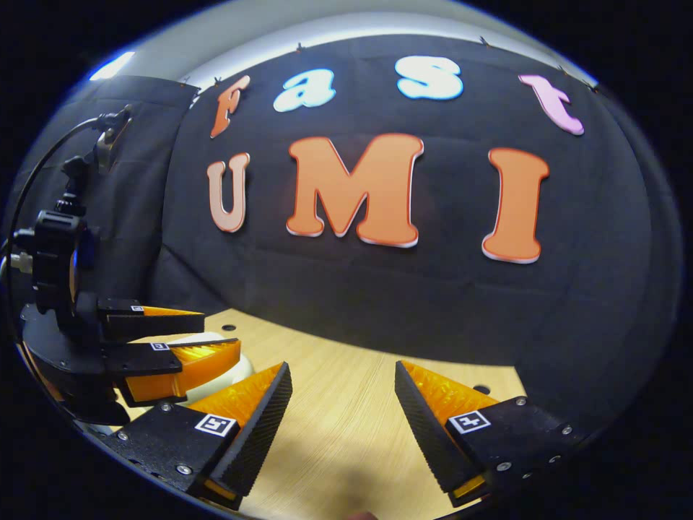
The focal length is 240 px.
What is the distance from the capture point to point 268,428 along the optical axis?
83mm

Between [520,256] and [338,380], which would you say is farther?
[338,380]

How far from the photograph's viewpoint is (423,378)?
117 mm

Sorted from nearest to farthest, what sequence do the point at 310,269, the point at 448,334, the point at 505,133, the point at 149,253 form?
the point at 505,133
the point at 448,334
the point at 310,269
the point at 149,253

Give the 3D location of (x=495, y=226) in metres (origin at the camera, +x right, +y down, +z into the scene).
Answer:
(0.346, -0.091, 0.457)

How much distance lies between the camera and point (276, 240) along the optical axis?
0.684m

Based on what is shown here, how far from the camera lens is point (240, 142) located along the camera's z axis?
0.670m

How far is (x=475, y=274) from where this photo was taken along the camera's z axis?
49.9 centimetres

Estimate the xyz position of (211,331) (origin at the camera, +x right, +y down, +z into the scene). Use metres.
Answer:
(-0.452, 0.268, 0.656)

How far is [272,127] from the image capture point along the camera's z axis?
0.612 m

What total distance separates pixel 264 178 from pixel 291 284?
1.269 ft

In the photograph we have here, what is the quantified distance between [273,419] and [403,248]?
509 mm

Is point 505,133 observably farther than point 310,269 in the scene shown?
No

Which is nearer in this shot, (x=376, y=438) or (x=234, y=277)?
(x=376, y=438)

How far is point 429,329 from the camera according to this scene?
577 mm

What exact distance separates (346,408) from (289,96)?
1008 millimetres

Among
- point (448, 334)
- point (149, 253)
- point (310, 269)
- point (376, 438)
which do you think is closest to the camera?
point (376, 438)

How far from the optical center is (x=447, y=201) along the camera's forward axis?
48.8 centimetres

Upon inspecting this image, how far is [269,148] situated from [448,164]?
523mm

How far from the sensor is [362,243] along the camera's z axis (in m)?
0.586

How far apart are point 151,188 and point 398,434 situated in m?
1.358

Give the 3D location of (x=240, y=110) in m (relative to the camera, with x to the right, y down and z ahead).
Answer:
(-0.404, -0.664, 0.652)

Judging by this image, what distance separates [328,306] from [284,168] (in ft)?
1.575
